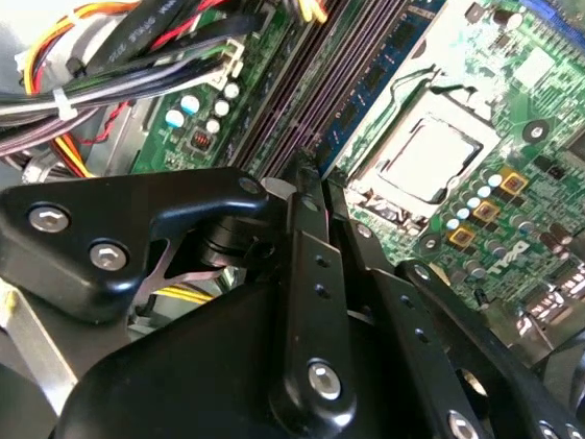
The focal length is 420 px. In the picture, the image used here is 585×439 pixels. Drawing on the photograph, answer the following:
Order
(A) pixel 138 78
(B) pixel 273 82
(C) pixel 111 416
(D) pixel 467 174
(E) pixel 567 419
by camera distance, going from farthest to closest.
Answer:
(D) pixel 467 174 > (B) pixel 273 82 > (A) pixel 138 78 > (E) pixel 567 419 > (C) pixel 111 416

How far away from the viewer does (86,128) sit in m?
0.185

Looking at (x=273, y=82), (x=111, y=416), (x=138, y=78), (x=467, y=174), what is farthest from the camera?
(x=467, y=174)

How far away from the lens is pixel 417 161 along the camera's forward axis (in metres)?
0.193

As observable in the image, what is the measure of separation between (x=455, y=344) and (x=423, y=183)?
10.9cm

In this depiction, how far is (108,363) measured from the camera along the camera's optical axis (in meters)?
0.059

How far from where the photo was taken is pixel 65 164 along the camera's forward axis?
0.546 feet

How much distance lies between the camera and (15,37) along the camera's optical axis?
0.178 m

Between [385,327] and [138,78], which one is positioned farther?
[138,78]

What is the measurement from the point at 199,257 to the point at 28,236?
0.156ft

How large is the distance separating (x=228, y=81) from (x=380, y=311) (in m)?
0.113

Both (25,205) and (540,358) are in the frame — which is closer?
(25,205)

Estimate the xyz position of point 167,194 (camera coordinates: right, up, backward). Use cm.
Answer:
(-2.8, 0.6, -9.3)

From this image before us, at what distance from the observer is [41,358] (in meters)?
0.066

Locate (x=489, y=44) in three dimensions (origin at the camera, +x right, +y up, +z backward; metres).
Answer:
(0.081, 0.072, -0.170)

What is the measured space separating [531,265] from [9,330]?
0.251 meters

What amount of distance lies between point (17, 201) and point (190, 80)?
75mm

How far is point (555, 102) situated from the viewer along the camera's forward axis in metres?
0.185

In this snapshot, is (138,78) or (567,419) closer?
(567,419)

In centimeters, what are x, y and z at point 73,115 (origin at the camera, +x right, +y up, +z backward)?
(-6.3, 3.0, -11.6)

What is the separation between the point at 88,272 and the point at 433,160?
16.5 cm

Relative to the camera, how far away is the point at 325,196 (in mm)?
145

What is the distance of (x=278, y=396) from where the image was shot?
62 mm
